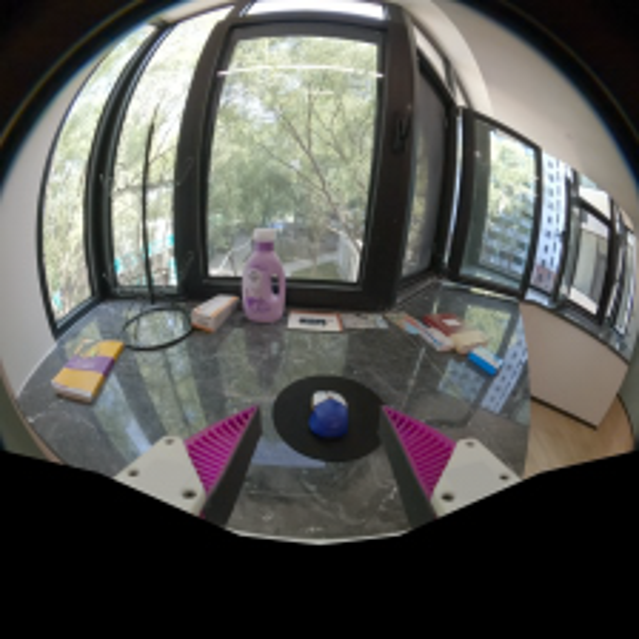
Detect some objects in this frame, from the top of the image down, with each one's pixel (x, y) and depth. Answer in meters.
- purple plastic bottle: [258, 300], 0.698 m
- white and orange box: [212, 312], 0.650 m
- white card: [300, 320], 0.755 m
- blue packet: [483, 358], 0.590 m
- round black mat: [292, 403], 0.452 m

